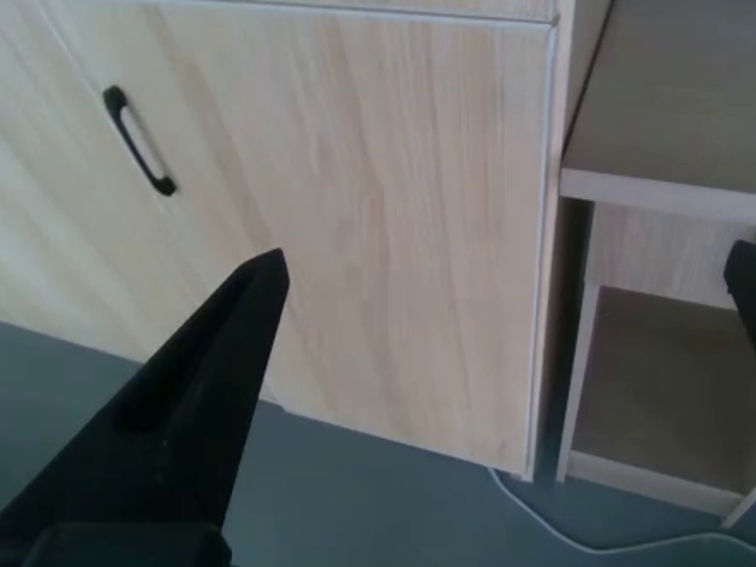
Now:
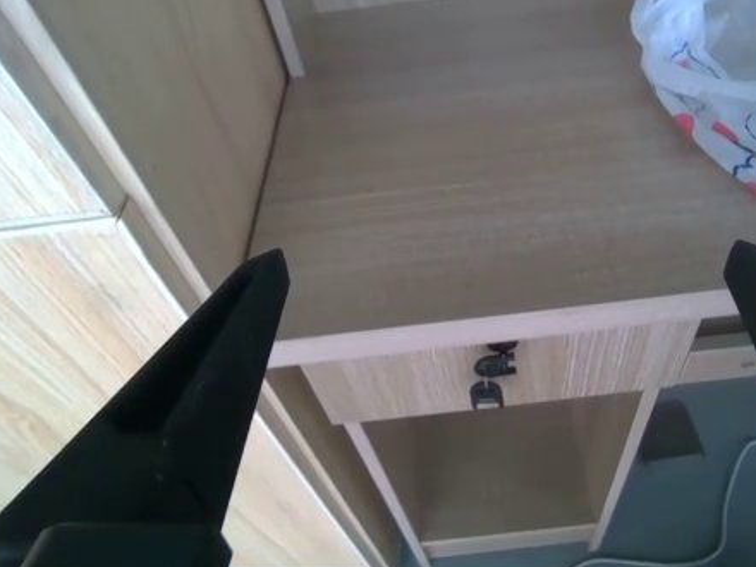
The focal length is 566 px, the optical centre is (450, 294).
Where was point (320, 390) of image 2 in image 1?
[595, 239]
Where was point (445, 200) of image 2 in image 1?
out of view
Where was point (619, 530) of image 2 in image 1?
out of view
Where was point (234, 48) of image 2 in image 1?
out of view
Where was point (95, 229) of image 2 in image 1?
[531, 32]
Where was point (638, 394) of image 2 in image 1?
out of view
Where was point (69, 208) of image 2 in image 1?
[524, 9]
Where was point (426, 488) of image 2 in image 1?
[588, 406]
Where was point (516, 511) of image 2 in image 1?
[668, 454]
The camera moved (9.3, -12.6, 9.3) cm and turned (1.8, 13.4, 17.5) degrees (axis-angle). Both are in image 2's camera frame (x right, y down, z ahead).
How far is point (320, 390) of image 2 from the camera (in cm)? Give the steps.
Same point in image 1: (595, 239)
Lens distortion: small
With the camera's turn undone = (595, 239) rotated by (-1.8, -13.4, -17.5) degrees = (442, 238)
Shift in y = 238 - 390 = -152 px
Pixels from centre = 238 - 294 = -56 px
Depth = (focal length * move down - pixels from centre * move ahead) / shift = (566 * (-12.6) - (-56) * 9.3) / (-152) = (-7131.6 - (-520.8)) / (-152) = -6610.8 / (-152) = 43.5 cm
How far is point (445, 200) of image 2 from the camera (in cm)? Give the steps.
Same point in image 1: out of view, so can't triangulate
Estimated depth ~ 43.1 cm
